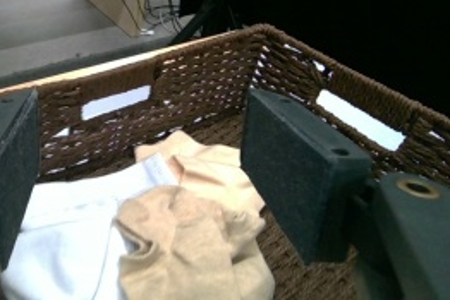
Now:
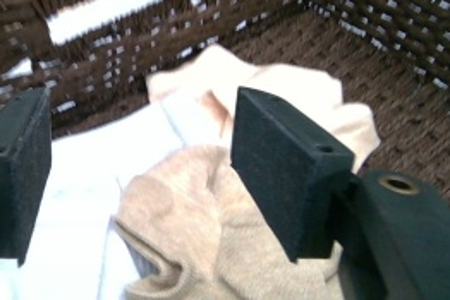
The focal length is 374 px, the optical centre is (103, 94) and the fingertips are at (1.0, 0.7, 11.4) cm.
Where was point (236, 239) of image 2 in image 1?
[183, 232]
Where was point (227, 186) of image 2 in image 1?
[180, 207]
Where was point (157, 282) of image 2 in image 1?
[137, 252]
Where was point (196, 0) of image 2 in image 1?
[167, 102]
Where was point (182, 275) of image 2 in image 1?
[152, 247]
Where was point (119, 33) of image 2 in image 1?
[121, 117]
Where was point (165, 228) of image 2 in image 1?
[144, 226]
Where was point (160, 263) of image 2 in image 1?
[140, 242]
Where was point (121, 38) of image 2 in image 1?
[121, 120]
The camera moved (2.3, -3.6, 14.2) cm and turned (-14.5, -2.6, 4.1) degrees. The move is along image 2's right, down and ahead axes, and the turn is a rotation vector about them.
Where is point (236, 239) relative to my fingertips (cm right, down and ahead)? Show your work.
Same point in image 1: (183, 232)
Lens distortion: small
With the camera's turn undone = (183, 232) rotated by (14.5, 2.6, -4.1) degrees = (202, 126)
Disparity in y = 126 - 239 = -113 px
Pixels from centre = 126 - 94 = 32 px
Depth = (focal length * move down - pixels from centre * move ahead) / disparity = (374 * (-3.6) - 32 * 14.2) / (-113) = (-1346.4 - 454.4) / (-113) = -1800.8 / (-113) = 15.9 cm
Right of the camera = (x - centre x) * depth / focal length = (236 - 103) * 15.9 / 374 = 5.7 cm
Down from the camera = (y - centre y) * depth / focal length = (239 - 94) * 15.9 / 374 = 6.2 cm
From the fingertips = (right, down, depth) - fingertips = (5.7, 6.2, 15.9) - (1.0, 0.7, 11.4) = (4.7, 5.5, 4.5) cm
Would the fingertips close on that exact spot? no
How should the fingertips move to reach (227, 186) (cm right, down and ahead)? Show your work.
Same point in image 1: (180, 207)
Lens distortion: small
With the camera's turn undone = (180, 207) rotated by (14.5, 2.6, -4.1) degrees = (199, 104)
Disparity in y = 104 - 186 = -82 px
Pixels from centre = 104 - 94 = 10 px
Depth = (focal length * move down - pixels from centre * move ahead) / disparity = (374 * (-3.6) - 10 * 14.2) / (-82) = (-1346.4 - 142) / (-82) = -1488.4 / (-82) = 18.2 cm
Right of the camera = (x - centre x) * depth / focal length = (227 - 103) * 18.2 / 374 = 6.0 cm
Down from the camera = (y - centre y) * depth / focal length = (186 - 94) * 18.2 / 374 = 4.5 cm
From the fingertips = (right, down, depth) - fingertips = (6.0, 4.5, 18.2) - (1.0, 0.7, 11.4) = (5.0, 3.8, 6.8) cm
Would the fingertips close on that exact spot? no
